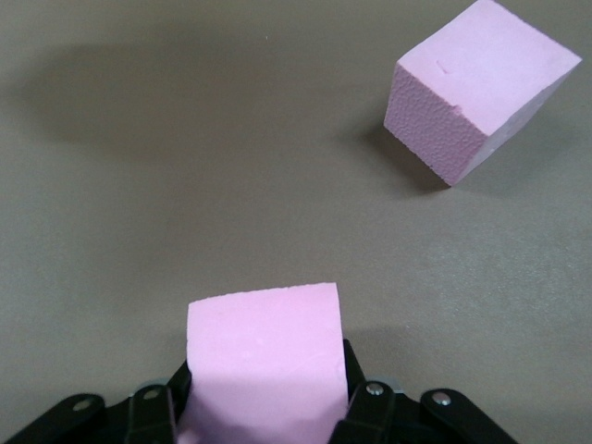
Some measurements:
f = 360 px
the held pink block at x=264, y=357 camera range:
127 mm
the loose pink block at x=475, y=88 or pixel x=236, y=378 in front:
pixel x=236, y=378
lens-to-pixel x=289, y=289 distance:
137 mm
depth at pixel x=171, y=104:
260 mm
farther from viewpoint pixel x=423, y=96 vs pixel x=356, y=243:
pixel x=356, y=243
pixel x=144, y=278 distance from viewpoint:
221 mm
